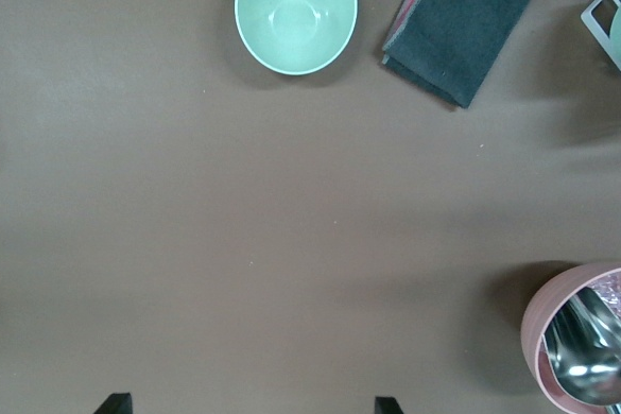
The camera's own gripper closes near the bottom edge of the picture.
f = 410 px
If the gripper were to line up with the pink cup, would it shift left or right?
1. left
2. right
2
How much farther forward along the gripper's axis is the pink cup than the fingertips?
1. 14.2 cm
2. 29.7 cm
2
